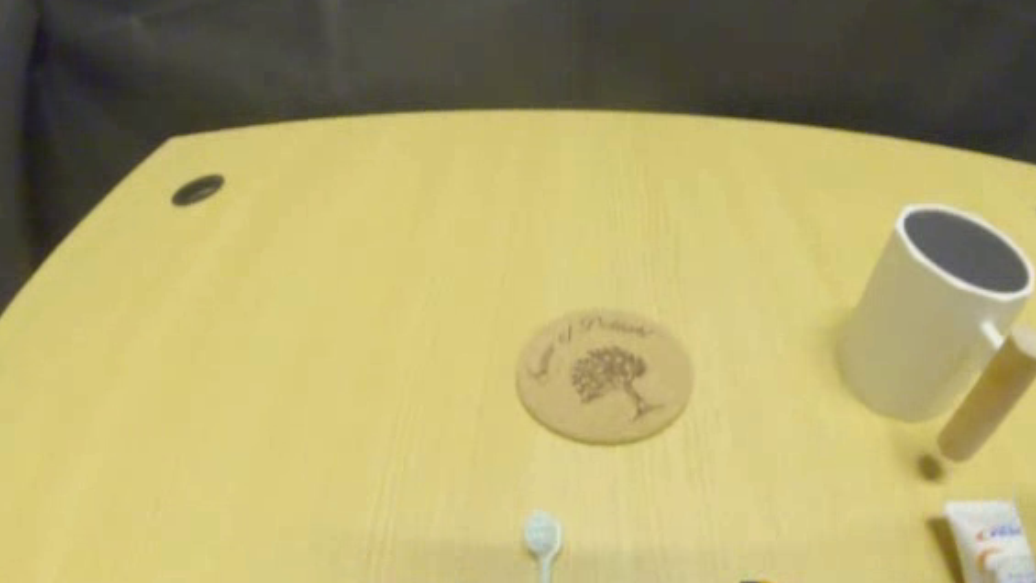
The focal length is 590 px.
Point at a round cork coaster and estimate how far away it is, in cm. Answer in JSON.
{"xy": [606, 363], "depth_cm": 34.5}
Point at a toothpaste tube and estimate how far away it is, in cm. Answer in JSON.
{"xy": [989, 528], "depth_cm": 23.5}
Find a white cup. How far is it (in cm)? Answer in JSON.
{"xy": [947, 290], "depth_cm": 25.8}
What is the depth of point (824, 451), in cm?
30.5
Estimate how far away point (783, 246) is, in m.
0.448
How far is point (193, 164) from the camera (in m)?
0.525
